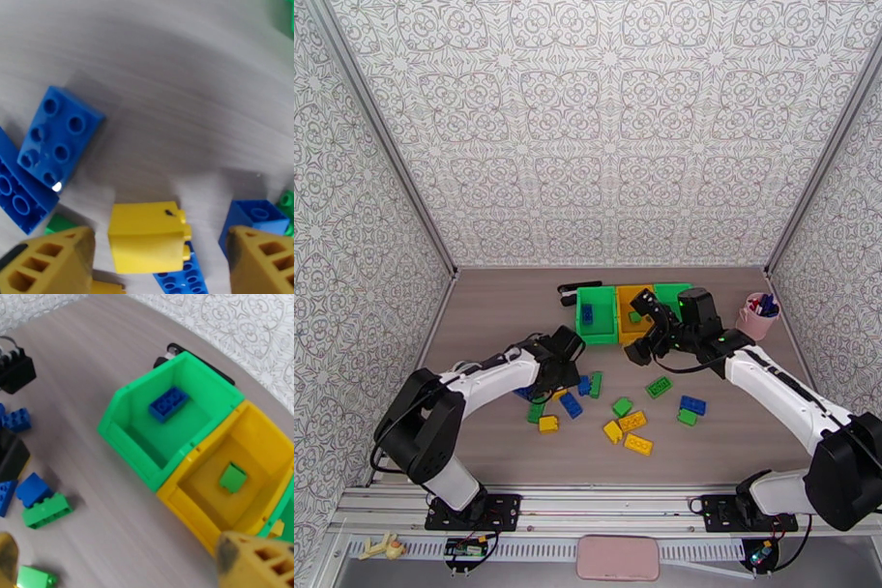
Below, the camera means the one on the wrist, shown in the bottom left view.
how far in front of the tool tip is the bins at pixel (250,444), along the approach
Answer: In the gripper's forward direction, the gap from the tips to the bins at pixel (250,444) measures 21.1 cm.
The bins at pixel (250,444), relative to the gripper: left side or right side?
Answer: To line up with the bins at pixel (250,444), the gripper must shift right.
